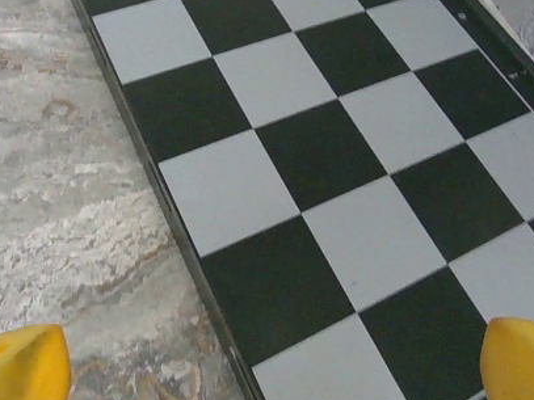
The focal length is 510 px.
| fingertip-to-chessboard at <295, 75> displacement | Right 0.4 inches, up 0.3 inches, forward 5.7 inches. |
